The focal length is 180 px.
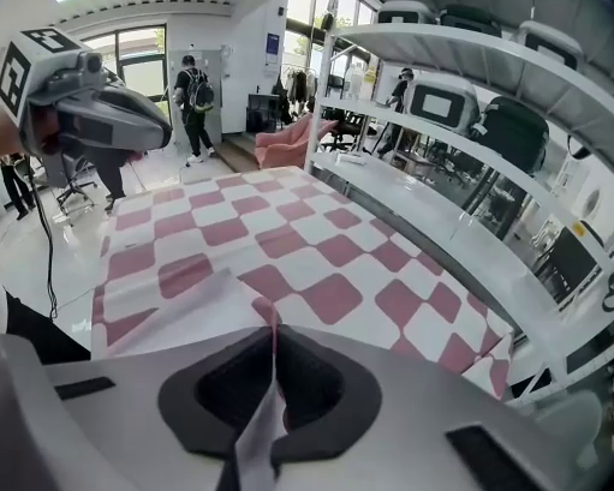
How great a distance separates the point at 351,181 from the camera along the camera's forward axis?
1.041 metres

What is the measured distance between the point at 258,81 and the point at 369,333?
4548mm

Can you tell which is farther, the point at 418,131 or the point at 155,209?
the point at 418,131

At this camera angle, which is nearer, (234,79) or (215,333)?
(215,333)

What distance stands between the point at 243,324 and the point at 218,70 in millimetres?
4026

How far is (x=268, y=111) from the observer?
3.385 m

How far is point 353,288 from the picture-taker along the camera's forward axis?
29.1 cm

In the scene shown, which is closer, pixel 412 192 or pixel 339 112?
pixel 412 192

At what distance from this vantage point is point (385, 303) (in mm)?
282

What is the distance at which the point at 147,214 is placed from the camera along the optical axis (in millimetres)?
312

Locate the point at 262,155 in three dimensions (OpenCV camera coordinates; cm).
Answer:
(-44.7, -94.8, 173.5)

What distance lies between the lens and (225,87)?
246.1 centimetres

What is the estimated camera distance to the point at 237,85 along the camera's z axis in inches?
102.96

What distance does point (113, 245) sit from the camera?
231 mm

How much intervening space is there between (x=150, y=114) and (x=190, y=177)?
2491 millimetres

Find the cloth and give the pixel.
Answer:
(258, 450)

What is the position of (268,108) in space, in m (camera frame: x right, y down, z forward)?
(-0.761, -3.038, 3.354)

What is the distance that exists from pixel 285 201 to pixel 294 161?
1405mm
